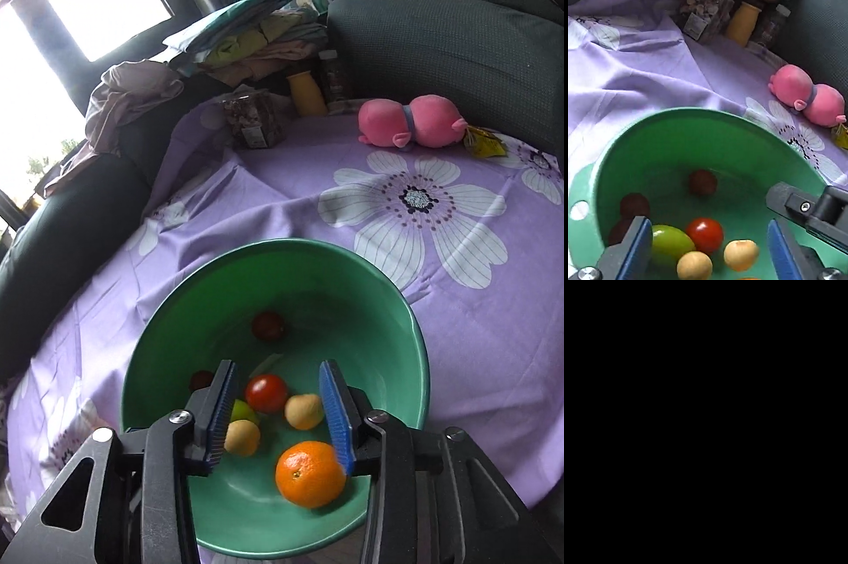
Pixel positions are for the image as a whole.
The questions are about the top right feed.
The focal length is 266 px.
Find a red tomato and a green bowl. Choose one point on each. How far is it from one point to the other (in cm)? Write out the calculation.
Red tomato: at (705, 235), depth ~ 21.2 cm
Green bowl: at (669, 133), depth ~ 22.9 cm
Gap in the image plane ~ 9.0 cm
Depth gap = 22.9 - 21.2 = 1.7 cm
Straight-line distance = sqrt(gap in the image plane**2 + depth gap**2) = sqrt(9.0**2 + 1.7**2) = 9.2 cm
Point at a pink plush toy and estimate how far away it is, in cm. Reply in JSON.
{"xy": [808, 96], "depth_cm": 51.6}
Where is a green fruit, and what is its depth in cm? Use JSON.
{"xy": [672, 249], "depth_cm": 18.8}
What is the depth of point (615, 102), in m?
0.296
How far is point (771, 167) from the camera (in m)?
0.268
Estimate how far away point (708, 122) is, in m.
0.245
